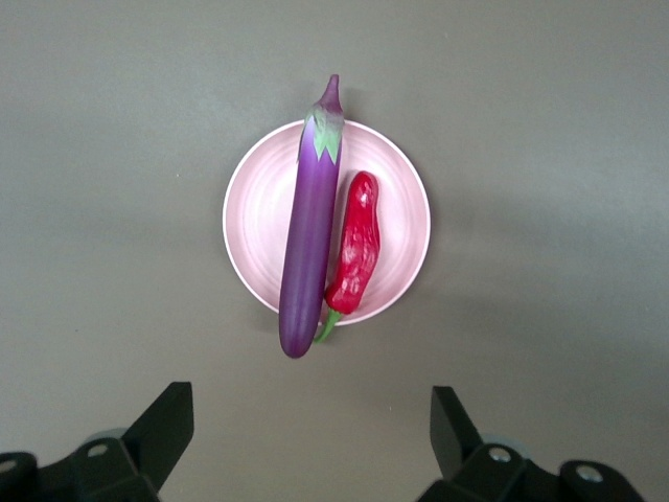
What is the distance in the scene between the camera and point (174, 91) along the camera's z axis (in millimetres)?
397

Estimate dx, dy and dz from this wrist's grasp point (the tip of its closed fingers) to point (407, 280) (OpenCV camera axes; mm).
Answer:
(77, -38, 225)

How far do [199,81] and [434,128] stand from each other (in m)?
0.23

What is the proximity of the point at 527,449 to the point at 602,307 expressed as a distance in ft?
0.57

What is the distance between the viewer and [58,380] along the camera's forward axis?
48.2 cm

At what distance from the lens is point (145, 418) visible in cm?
12.1

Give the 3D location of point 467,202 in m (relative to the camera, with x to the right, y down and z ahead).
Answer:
(0.126, -0.051, 0.393)

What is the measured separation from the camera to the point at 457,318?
41.8 centimetres

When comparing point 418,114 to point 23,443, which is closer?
point 418,114

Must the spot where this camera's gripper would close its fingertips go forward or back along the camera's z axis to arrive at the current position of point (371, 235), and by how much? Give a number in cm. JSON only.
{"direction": "forward", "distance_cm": 20.7}

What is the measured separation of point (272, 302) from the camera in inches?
16.06

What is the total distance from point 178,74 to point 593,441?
1.884 ft

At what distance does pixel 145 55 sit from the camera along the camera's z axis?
1.288ft

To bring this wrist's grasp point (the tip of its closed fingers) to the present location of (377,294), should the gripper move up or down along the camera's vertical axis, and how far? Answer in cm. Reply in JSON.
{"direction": "up", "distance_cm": 2.4}

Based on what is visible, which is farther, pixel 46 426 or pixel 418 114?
pixel 46 426

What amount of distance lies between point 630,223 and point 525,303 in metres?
0.12

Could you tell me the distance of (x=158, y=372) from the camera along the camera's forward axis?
1.531ft

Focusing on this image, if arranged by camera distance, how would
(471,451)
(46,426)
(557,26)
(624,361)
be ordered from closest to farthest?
1. (471,451)
2. (557,26)
3. (624,361)
4. (46,426)

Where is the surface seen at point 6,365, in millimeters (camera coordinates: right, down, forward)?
(-399, 133, 484)

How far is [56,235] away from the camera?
44.2 cm

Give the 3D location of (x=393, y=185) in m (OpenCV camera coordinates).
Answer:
(0.054, -0.067, 0.390)

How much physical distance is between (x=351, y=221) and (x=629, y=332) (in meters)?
0.30

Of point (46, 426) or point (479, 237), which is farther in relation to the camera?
point (46, 426)

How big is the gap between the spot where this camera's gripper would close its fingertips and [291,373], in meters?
0.30

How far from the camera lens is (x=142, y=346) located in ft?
1.51

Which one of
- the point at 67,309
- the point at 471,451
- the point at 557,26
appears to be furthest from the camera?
the point at 67,309

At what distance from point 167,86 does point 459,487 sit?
42.5 cm
